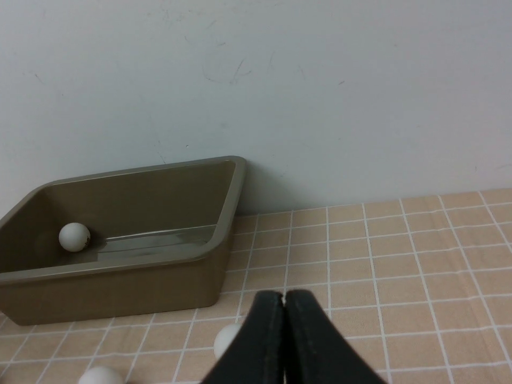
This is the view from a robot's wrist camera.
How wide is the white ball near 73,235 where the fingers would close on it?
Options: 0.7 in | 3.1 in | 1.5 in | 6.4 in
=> 1.5 in
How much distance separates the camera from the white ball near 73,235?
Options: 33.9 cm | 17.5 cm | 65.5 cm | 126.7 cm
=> 65.5 cm
